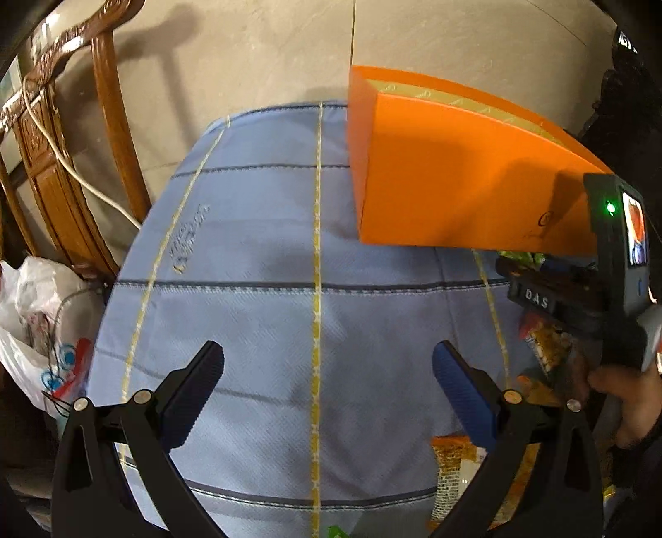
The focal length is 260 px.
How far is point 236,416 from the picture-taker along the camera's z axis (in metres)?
0.147

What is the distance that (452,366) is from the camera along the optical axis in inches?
3.39

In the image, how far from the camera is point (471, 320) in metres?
0.185

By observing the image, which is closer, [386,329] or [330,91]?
[386,329]

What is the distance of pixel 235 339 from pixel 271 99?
1.216 feet

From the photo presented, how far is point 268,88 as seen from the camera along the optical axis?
1.039 ft

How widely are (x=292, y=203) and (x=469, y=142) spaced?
0.177 meters

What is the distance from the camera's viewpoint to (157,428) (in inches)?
2.10

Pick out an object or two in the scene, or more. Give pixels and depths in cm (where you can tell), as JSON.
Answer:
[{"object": "wooden chair", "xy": [70, 166]}, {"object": "blue quilted cloth", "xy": [265, 257], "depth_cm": 21.6}, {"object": "orange packet", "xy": [455, 468], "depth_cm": 12.0}]

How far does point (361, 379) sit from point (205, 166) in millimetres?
315

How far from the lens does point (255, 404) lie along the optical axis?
0.152 m

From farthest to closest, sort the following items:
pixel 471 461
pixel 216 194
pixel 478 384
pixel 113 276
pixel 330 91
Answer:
1. pixel 113 276
2. pixel 330 91
3. pixel 216 194
4. pixel 471 461
5. pixel 478 384

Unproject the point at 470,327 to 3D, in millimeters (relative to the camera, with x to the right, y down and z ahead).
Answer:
(117, 43, 181)

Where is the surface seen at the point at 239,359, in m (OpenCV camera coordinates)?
(-0.063, 0.062, 0.169)

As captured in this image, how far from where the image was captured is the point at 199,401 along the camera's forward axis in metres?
0.080

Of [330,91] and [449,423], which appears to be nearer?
[449,423]

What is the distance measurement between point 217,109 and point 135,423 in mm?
457

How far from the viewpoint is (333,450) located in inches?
5.38
